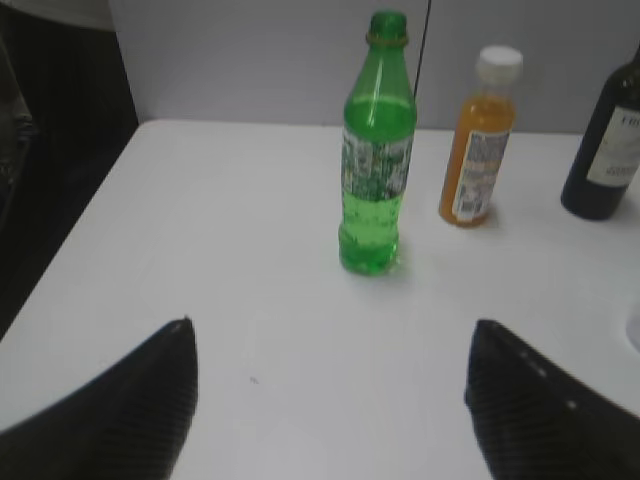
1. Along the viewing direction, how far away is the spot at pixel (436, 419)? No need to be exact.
38 centimetres.
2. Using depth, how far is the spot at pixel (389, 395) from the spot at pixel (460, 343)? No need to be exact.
8 centimetres.
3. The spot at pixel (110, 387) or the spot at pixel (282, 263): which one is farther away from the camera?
The spot at pixel (282, 263).
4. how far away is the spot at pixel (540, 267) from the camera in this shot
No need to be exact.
50 centimetres.
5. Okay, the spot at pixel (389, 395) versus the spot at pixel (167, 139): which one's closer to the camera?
The spot at pixel (389, 395).
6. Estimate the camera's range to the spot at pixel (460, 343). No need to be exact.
43 centimetres.
